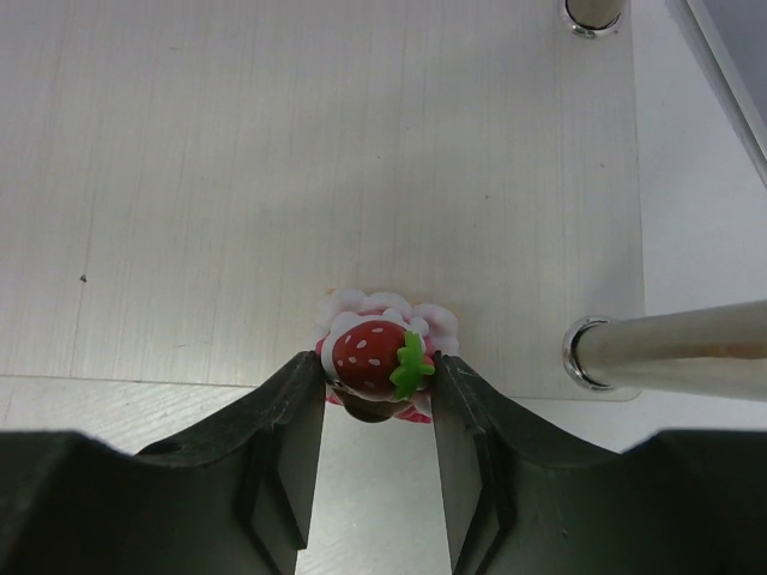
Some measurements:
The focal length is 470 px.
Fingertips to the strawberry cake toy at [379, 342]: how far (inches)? 0.7
